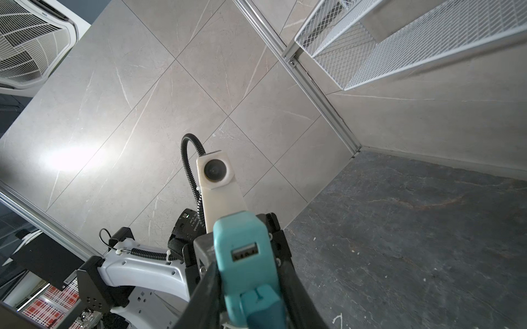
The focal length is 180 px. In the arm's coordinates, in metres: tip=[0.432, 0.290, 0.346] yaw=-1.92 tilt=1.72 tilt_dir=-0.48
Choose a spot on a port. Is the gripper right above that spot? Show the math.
Port: at (246, 251)
Spot straight below the gripper: below the image
Offset right in the image ≈ 0.010 m
Offset up in the image ≈ -0.006 m (measured parallel to the ground, though from here the point appears above the landing spot)
Image right, in the arm's axes = (cos(yaw), sin(yaw)) = (cos(-1.92), sin(-1.92)) = (-0.342, -0.940)
Image up, in the arm's axes = (-sin(yaw), cos(yaw)) = (0.940, -0.342)
Move = offset right · image right + offset up · image up = 0.010 · (-0.342, -0.940) + (-0.006) · (0.940, -0.342) = (-0.009, -0.007) m
Goal = tip + move = (0.432, 0.290) + (-0.009, -0.007) = (0.423, 0.283) m
Length of the move = √((-0.009)² + (-0.007)²) = 0.011 m
Lined up (within 0.02 m)? 0.011 < 0.02, so yes
